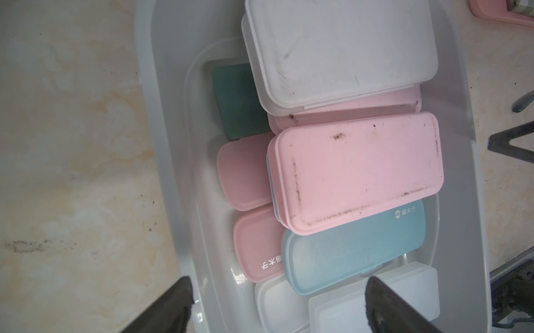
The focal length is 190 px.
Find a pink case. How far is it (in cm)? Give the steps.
Location: (355, 170)
Endpoints: (349, 120), (362, 218)
Apparent size = sqrt((362 - 349)^2 + (218 - 120)^2) = 99 px
Actual size ≈ 8.6 cm
Depth = focal length * actual size / apparent size = 190 * 8.6 / 99 = 16.5 cm
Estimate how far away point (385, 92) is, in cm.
19.1
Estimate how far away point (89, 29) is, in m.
0.178
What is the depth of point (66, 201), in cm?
17.3
